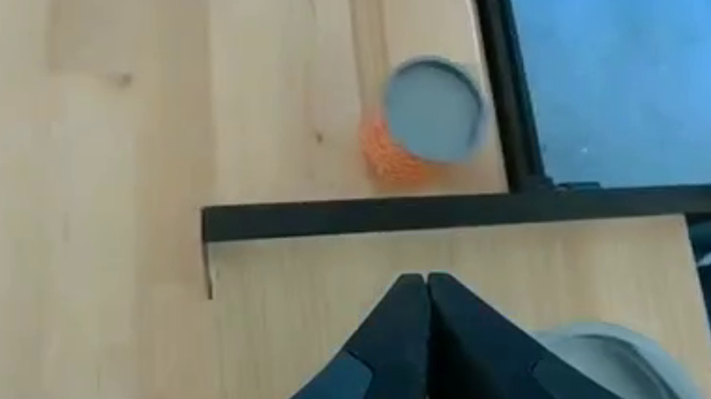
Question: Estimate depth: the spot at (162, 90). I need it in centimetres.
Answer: 37.3 cm

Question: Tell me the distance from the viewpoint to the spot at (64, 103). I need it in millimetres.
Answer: 358 mm

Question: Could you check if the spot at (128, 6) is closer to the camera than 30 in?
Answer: yes

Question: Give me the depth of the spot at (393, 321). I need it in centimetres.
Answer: 8.4 cm

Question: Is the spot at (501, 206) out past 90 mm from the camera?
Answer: yes

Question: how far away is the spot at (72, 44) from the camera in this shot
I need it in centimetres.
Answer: 36.8 cm

